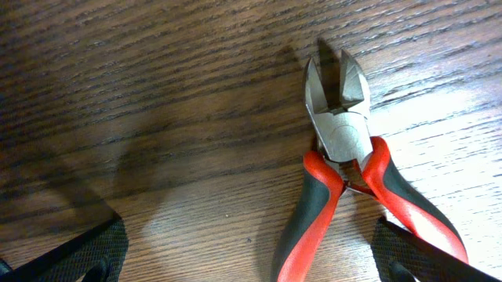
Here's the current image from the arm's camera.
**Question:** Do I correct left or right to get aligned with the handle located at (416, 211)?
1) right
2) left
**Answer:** 1

